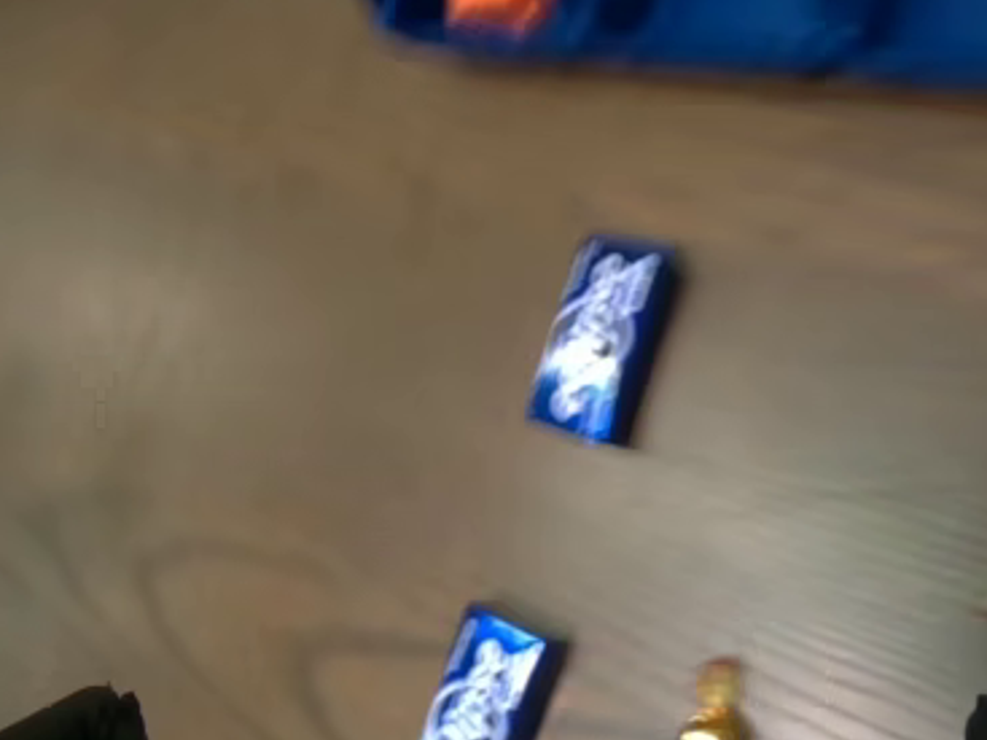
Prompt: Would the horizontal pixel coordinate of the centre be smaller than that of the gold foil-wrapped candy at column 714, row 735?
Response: Yes.

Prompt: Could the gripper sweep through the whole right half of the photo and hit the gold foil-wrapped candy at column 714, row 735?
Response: Yes.

